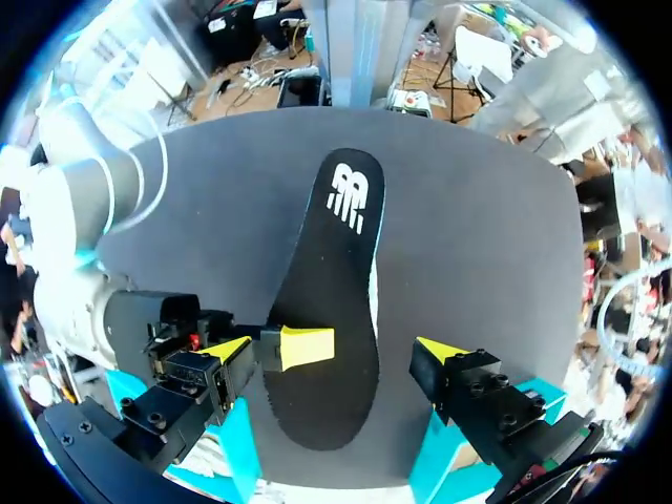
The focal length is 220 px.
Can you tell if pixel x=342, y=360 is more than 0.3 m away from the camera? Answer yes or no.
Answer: no
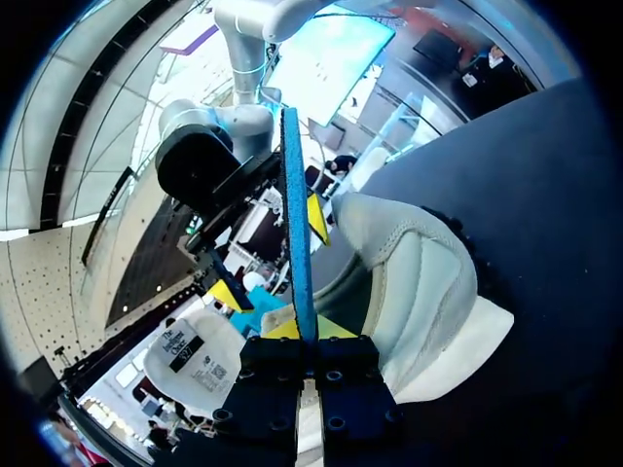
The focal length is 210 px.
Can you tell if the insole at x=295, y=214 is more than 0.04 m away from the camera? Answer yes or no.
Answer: yes
